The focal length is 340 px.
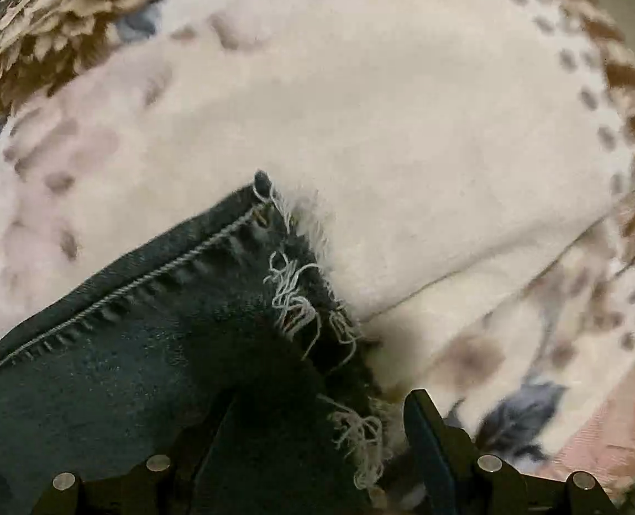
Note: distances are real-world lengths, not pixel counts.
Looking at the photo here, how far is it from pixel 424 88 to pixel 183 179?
121mm

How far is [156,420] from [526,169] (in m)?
0.213

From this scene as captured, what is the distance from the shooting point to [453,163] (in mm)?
145

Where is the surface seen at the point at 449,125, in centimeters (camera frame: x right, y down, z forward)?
(6.2, -6.5, 14.6)

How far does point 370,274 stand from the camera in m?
0.143

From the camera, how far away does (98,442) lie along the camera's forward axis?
0.122m

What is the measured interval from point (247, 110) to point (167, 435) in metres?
0.151

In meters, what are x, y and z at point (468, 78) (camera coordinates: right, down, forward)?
(0.077, -0.097, 0.147)

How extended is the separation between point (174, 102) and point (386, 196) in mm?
111

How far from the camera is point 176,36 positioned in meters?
0.146

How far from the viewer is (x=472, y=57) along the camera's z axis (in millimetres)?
148

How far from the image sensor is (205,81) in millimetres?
146

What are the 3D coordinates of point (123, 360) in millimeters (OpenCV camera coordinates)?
(-86, 42, 127)

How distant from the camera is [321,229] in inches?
5.61

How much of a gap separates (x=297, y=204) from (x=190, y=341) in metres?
0.072

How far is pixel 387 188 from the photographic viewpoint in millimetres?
144

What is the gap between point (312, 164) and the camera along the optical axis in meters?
0.144

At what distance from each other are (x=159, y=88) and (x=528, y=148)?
0.189m
